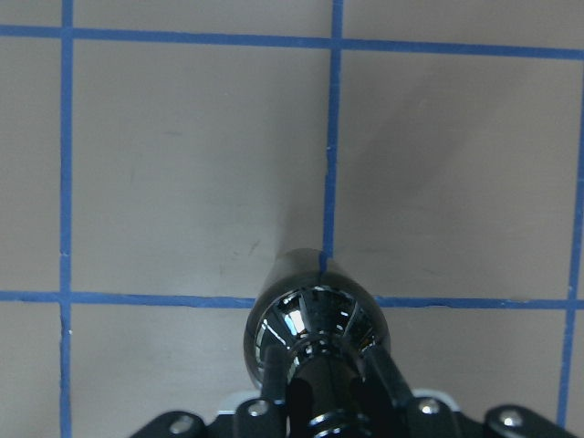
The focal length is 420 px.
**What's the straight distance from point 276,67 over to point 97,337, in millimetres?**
300

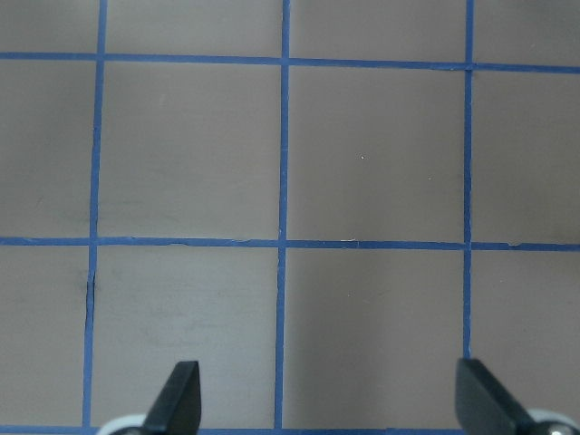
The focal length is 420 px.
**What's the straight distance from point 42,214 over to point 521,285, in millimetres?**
622

